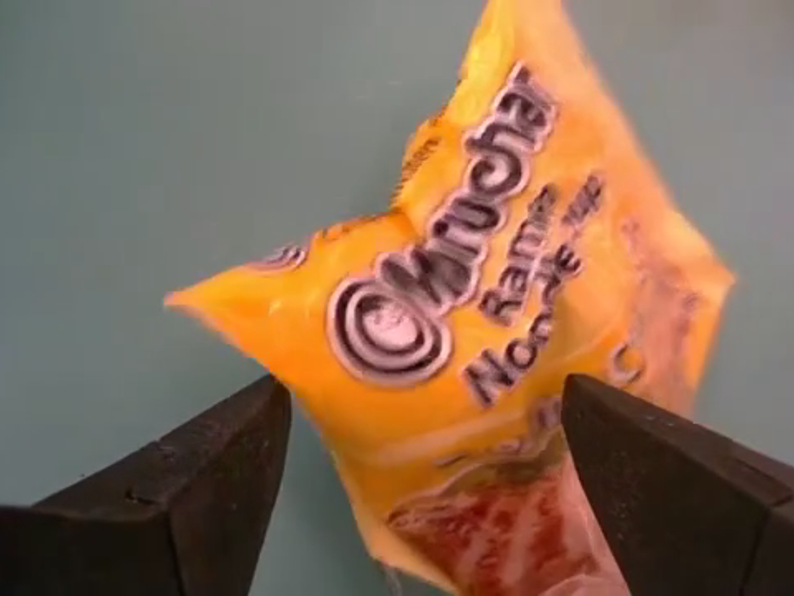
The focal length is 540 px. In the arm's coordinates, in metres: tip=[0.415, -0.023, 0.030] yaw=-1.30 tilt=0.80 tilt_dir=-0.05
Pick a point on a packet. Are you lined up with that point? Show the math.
Packet: pixel (510, 315)
Where the gripper would land if it went straight down: (429, 397)
Offset right in the picture ≈ 0.007 m
Offset up in the picture ≈ 0.010 m
Picture right, in the arm's axes = (cos(yaw), sin(yaw)) = (cos(-1.30), sin(-1.30)) = (0.267, -0.964)
Picture up, in the arm's axes = (-sin(yaw), cos(yaw)) = (0.964, 0.267)
Move = offset right × picture right + offset up × picture up = 0.007 × (0.267, -0.964) + 0.010 × (0.964, 0.267) = (0.012, -0.004) m
New position = tip + move = (0.415, -0.023) + (0.012, -0.004) = (0.427, -0.027) m
Distance to move = √(0.012² + (-0.004)²) = 0.013 m
Lined up (within 0.02 m)? 0.013 < 0.02, so yes
